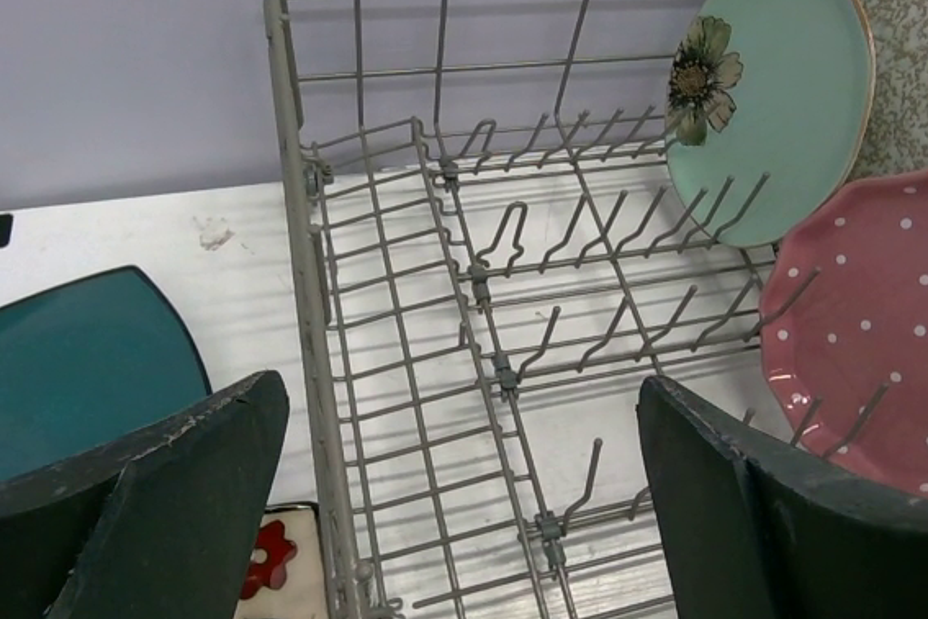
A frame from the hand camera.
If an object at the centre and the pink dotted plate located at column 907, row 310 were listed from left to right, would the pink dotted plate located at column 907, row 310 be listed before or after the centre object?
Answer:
after
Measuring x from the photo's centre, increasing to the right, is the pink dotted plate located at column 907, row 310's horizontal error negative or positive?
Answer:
positive
